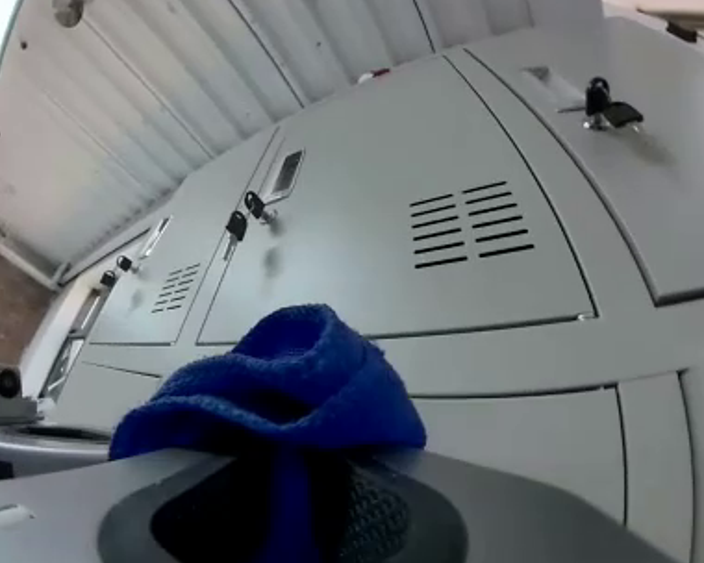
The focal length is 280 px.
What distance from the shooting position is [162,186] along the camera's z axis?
5.986 ft

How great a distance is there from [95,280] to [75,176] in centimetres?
155.6

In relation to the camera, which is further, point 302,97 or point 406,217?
point 302,97

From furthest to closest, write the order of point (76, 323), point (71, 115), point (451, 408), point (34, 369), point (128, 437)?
point (76, 323) > point (34, 369) > point (71, 115) > point (451, 408) > point (128, 437)

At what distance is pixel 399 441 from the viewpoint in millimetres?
94

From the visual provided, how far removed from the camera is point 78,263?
2.747 m

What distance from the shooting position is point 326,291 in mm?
185

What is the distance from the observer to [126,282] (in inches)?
14.34

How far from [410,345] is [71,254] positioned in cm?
454.0

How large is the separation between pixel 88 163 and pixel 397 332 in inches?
109.00

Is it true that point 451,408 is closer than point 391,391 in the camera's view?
No

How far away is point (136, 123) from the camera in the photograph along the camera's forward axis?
4.498ft

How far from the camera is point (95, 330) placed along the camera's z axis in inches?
12.57

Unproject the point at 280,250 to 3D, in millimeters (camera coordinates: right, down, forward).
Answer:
(-60, -26, 231)

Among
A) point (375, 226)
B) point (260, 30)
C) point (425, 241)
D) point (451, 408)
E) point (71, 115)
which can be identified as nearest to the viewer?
point (451, 408)

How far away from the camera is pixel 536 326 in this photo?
0.122 metres

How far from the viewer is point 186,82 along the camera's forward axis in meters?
1.225

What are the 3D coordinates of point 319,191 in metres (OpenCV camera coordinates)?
(-0.029, -0.087, 0.262)

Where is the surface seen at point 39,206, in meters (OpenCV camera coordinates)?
(-3.380, -0.879, 1.846)

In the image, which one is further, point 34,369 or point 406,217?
point 34,369

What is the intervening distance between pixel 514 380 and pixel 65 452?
17.6 centimetres

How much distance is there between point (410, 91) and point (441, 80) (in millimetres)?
41

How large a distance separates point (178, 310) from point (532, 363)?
0.936 ft
